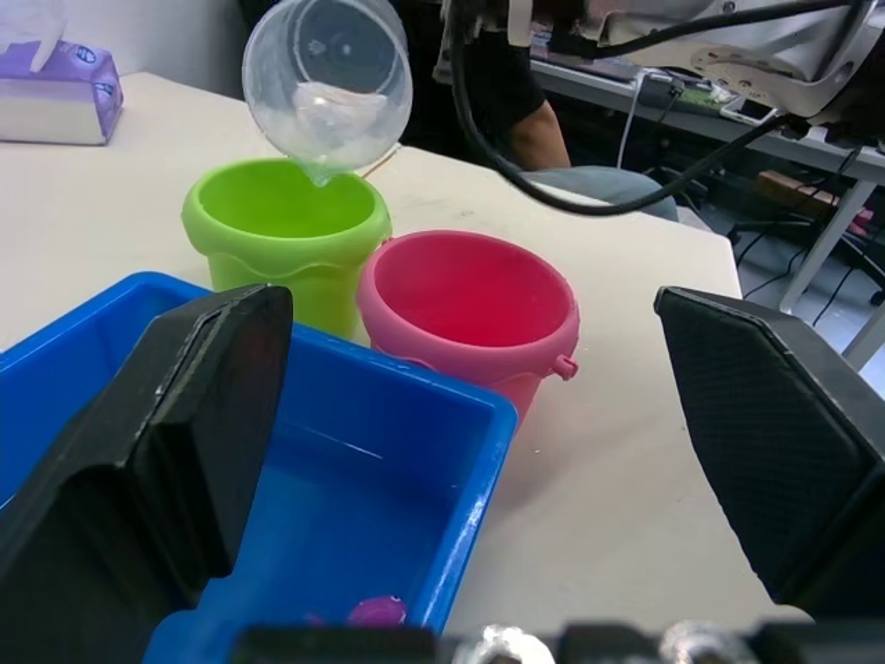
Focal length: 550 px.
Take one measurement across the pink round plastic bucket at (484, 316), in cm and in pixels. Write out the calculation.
Actual span ≈ 10.8 cm
Edge pixels: (370, 260), (573, 360)
Span in pixels = sqrt((573 - 370)^2 + (360 - 260)^2) = 226 px
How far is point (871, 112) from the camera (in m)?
0.258
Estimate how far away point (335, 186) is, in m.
0.344
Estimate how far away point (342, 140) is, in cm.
29.8
